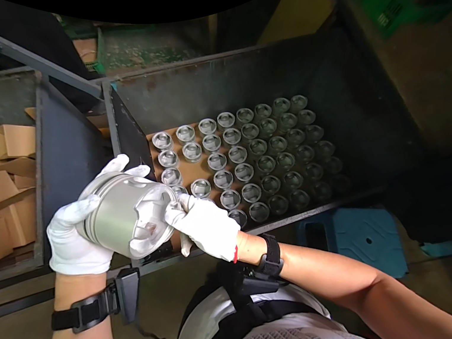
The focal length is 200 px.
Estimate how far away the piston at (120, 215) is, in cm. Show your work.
Endpoints: (77, 200), (177, 200)
Physical size ≈ 14.4 cm
Apparent size = 177 − 77 = 100 px
Distance from the camera = focal length × physical size ÷ apparent size = 200 × 14.4 ÷ 100 = 28.8 cm
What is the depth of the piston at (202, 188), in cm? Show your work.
Endpoints: (190, 188), (211, 188)
Physical size ≈ 11.3 cm
Apparent size = 211 − 190 = 21 px
Distance from the camera = focal length × physical size ÷ apparent size = 200 × 11.3 ÷ 21 = 107.6 cm
